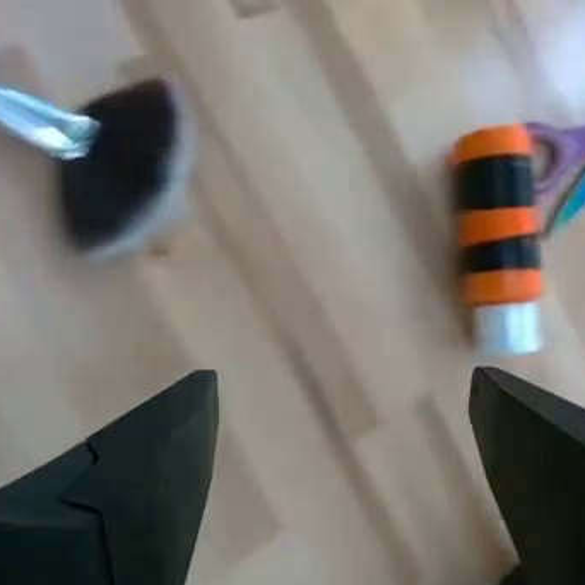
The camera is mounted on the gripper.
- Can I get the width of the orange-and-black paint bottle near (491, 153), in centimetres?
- Approximately 3.4 cm.
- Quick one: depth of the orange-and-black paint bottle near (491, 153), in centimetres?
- About 24.2 cm from the camera.
